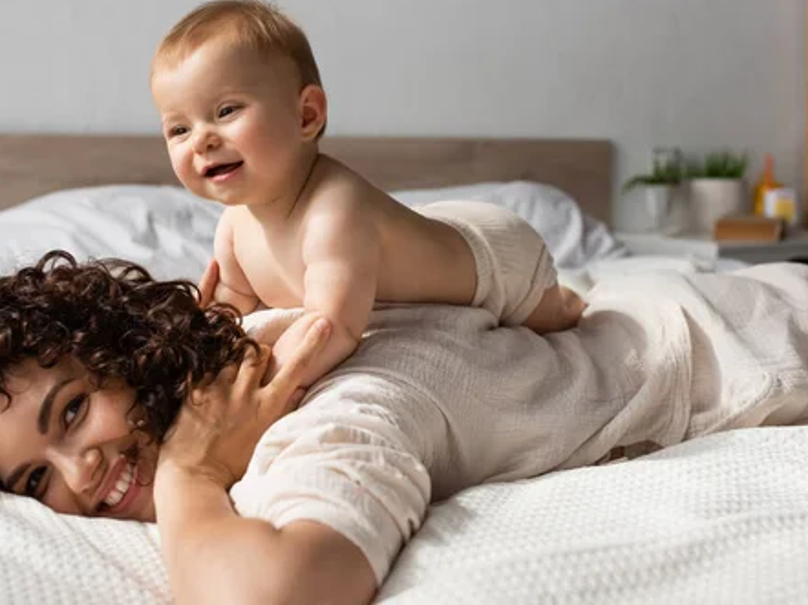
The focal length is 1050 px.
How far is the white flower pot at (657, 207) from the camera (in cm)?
326.4
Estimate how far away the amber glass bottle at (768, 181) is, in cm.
341.0
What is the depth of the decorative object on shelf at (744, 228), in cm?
302.3
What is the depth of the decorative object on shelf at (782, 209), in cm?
330.1
